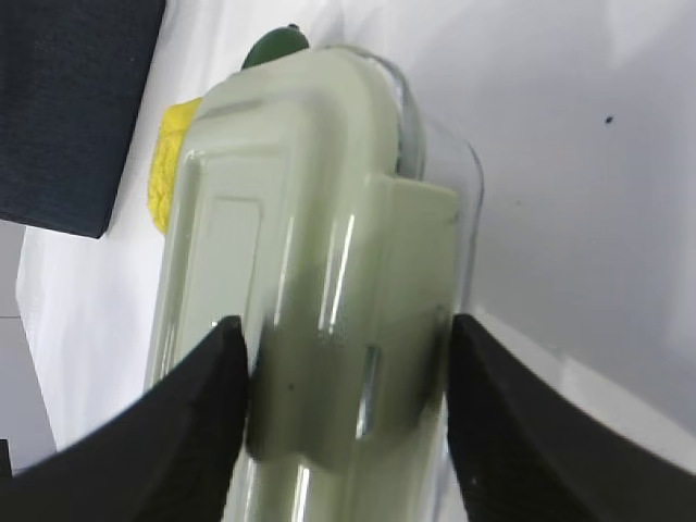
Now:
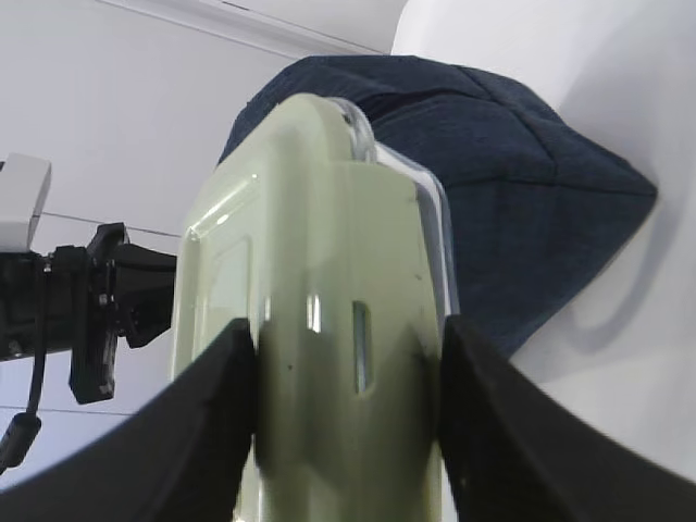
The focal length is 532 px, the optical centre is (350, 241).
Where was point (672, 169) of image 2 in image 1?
out of view
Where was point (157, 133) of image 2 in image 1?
out of view
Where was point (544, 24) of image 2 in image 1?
out of view
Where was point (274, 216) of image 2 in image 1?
moved
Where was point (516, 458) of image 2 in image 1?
on the gripper
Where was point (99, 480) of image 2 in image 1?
on the gripper
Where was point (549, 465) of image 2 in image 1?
on the gripper
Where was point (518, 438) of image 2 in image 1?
on the gripper
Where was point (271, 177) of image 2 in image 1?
moved
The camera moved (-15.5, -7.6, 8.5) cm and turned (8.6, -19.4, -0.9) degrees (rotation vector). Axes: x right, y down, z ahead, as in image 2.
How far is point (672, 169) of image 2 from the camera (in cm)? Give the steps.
Same point in image 1: out of view, so can't triangulate
Depth by eye ≈ 28.6 cm
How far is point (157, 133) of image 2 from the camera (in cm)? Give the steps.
Same point in image 1: out of view, so can't triangulate
Depth by eye ≈ 95.7 cm
